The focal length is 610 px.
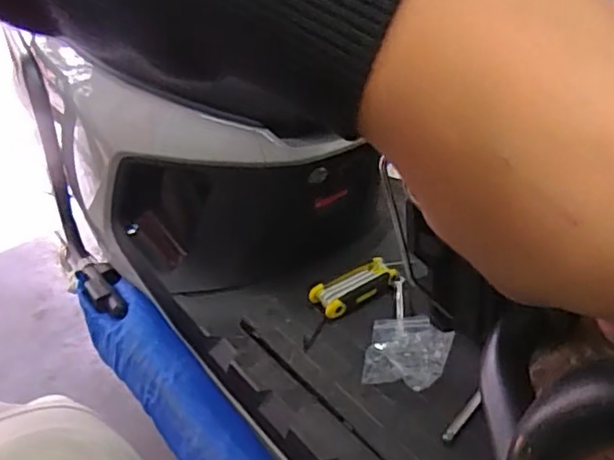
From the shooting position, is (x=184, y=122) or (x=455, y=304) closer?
(x=455, y=304)

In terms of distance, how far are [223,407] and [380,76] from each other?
1.925 ft

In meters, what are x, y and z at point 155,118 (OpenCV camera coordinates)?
(-0.173, -0.128, 0.701)

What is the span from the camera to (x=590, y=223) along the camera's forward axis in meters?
0.14

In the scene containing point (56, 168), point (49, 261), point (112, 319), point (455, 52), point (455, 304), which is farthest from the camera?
point (49, 261)

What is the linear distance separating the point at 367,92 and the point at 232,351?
598 mm

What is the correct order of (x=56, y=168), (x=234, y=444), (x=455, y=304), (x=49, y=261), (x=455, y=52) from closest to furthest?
(x=455, y=52)
(x=455, y=304)
(x=234, y=444)
(x=56, y=168)
(x=49, y=261)

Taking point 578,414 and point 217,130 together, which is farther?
point 217,130

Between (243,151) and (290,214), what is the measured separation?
111 millimetres

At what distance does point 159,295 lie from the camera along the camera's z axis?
786 mm

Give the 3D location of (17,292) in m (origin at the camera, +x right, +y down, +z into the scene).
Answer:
(-0.725, 0.156, 1.537)

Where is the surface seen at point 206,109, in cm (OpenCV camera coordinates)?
(-10.7, -12.8, 65.3)

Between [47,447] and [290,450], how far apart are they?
31.2cm

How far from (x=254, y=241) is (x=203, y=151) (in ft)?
0.49

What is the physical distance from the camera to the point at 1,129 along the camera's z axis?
187.6cm

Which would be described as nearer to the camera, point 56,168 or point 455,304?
point 455,304

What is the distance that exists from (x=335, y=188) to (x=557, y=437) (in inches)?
22.09

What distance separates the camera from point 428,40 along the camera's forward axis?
0.462ft

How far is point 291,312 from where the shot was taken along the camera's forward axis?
0.74 meters

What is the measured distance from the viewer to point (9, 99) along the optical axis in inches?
70.26

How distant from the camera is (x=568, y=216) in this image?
0.460 feet

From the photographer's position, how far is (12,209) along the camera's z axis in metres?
2.07

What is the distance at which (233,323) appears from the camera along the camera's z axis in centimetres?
73.4
